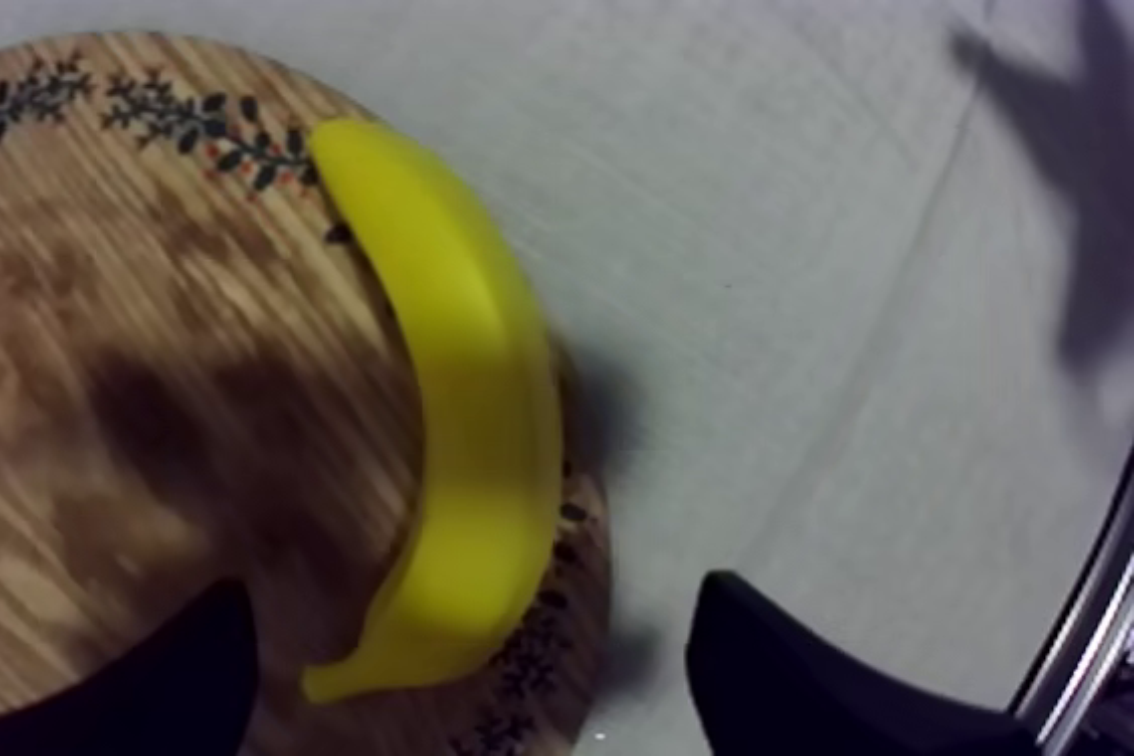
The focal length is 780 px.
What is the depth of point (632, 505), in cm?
22.9
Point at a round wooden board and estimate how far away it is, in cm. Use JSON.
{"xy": [3, 403], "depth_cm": 21.9}
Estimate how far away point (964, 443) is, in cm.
23.0
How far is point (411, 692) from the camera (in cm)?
22.1
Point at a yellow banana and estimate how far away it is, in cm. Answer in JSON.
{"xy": [465, 383], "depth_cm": 18.8}
